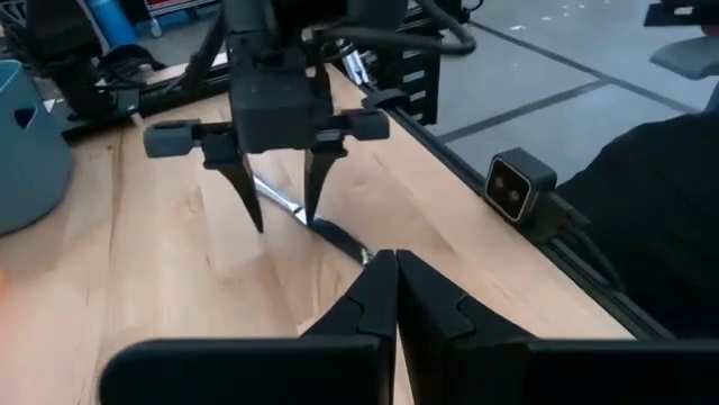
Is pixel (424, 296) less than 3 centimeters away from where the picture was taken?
No
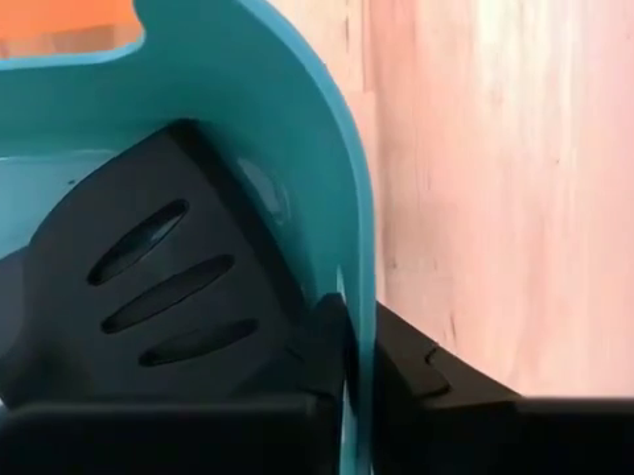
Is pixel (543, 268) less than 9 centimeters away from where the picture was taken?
No
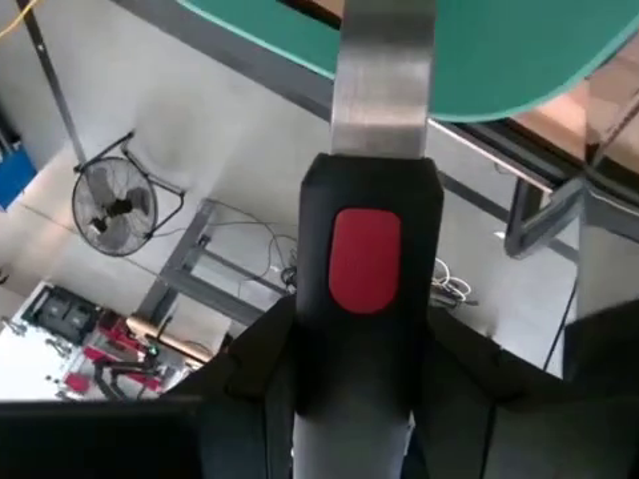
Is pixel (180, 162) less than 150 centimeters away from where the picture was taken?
No
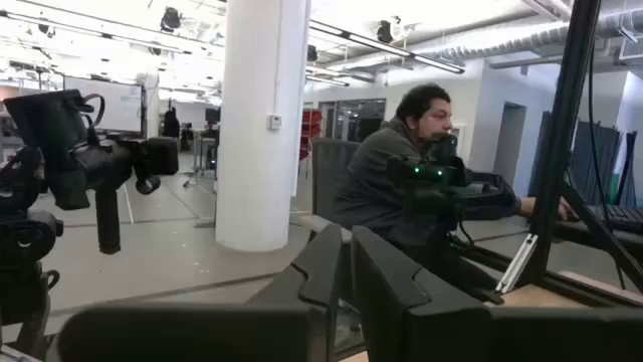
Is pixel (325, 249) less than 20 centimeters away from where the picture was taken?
Yes
